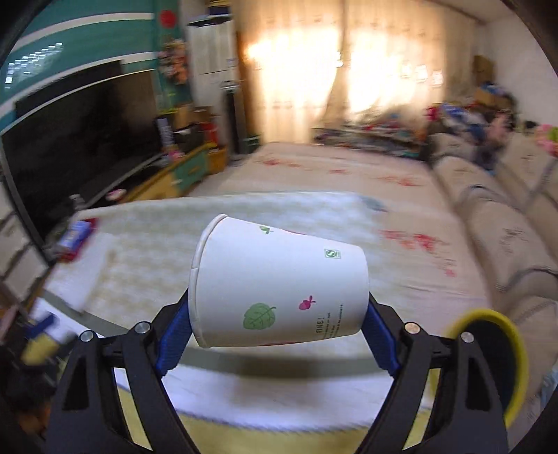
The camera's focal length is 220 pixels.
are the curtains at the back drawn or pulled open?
They look drawn, with light coming through them.
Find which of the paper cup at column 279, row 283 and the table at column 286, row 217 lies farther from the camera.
Of the paper cup at column 279, row 283 and the table at column 286, row 217, the more remote from the camera is the table.
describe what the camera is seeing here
A gripper holds a white cup with a leaf print over a table in a bright, cluttered living room with a TV, a sofa and curtained windows.
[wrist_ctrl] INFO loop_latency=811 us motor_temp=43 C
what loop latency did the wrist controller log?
It logged a loop latency of 811 us.
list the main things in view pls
gripper, cup, table, TV, sofa, curtains, yellow-rimmed round object
